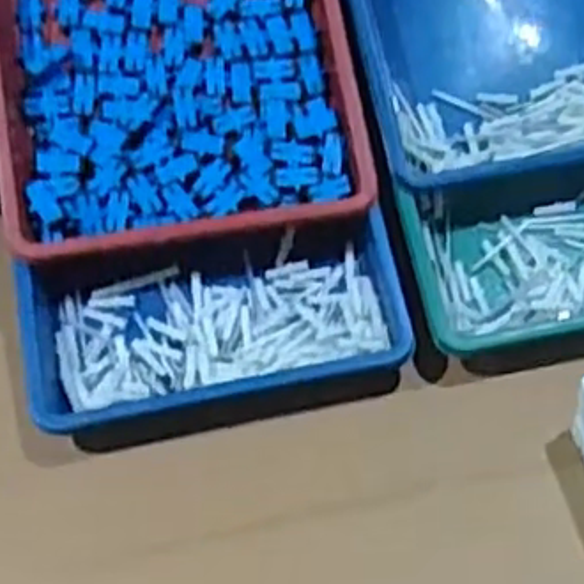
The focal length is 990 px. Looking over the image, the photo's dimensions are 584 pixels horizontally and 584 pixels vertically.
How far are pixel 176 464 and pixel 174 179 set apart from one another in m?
0.190

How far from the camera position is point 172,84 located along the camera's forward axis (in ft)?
2.339

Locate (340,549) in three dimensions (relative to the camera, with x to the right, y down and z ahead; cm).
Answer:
(3.0, 16.2, 62.0)

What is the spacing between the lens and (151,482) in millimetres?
631

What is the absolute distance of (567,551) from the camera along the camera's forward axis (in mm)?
571

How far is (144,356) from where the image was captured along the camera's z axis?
66.2 cm

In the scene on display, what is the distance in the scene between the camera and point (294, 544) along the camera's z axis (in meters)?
0.625

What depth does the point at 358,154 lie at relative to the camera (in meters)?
0.682

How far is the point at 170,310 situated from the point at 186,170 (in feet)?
0.309

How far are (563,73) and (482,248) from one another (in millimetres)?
148

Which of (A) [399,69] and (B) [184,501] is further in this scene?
(A) [399,69]

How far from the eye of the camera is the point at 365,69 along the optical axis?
68.3 centimetres

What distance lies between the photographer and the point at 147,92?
0.710 meters

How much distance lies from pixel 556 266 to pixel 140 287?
0.282 meters

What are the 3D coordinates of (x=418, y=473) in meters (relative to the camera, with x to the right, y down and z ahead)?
(0.081, 0.116, 0.628)

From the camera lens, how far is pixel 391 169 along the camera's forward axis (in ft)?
2.213

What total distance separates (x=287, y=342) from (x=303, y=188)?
0.106 m

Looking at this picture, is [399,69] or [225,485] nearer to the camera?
[225,485]

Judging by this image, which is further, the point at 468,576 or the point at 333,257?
the point at 333,257

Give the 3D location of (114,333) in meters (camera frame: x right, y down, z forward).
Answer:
(-0.114, 0.028, 0.671)

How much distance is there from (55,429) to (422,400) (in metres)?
0.227
